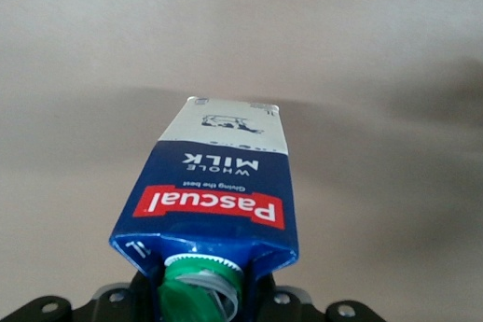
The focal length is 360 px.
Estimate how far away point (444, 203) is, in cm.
46.3
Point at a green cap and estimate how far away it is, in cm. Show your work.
Position in the image: (195, 320)
Edge pixels: (160, 304), (224, 316)
Size in pixels = √((224 − 160)² + (316 − 304)²) = 65 px
Real size ≈ 2.2 cm
Distance = focal length × real size / size in pixels = 360 × 2.2 / 65 = 12.2 cm
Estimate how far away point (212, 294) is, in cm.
12.0
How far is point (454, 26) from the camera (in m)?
0.402
